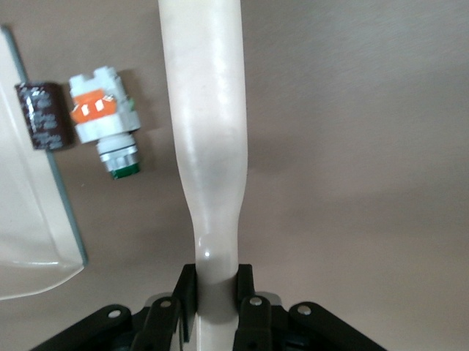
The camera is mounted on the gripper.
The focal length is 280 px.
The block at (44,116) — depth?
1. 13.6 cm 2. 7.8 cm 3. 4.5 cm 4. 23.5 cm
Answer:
4
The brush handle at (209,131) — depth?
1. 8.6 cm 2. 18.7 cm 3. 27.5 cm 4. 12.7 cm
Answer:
4
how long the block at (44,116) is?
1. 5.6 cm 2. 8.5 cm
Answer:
1
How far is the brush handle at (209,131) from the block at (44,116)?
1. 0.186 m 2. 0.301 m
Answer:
1
